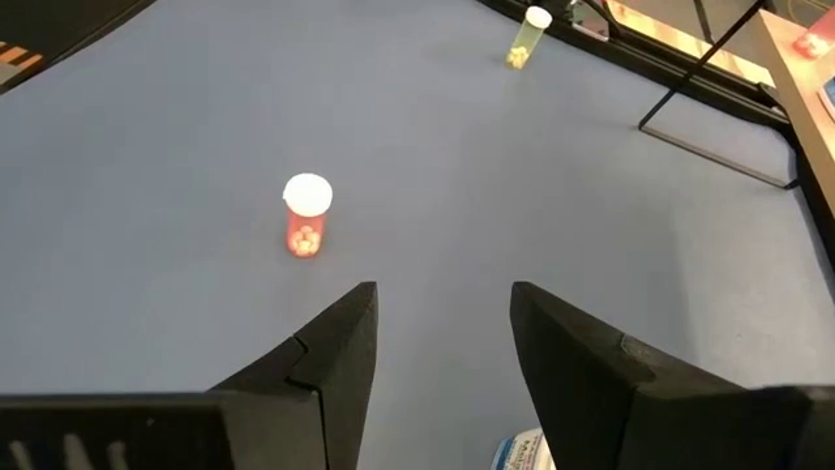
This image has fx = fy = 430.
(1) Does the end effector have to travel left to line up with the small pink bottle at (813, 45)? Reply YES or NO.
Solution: NO
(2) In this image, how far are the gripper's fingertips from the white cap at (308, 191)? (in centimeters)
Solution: The gap is 16.2 cm.
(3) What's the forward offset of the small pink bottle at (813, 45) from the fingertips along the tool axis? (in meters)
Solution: Approximately 0.266 m.
